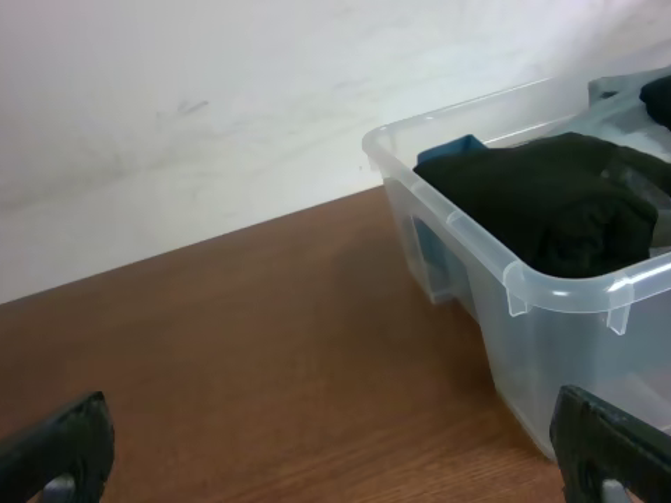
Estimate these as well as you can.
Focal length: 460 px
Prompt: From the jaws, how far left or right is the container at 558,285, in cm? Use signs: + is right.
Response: 8.5

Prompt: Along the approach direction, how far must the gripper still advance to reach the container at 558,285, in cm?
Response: 7.8

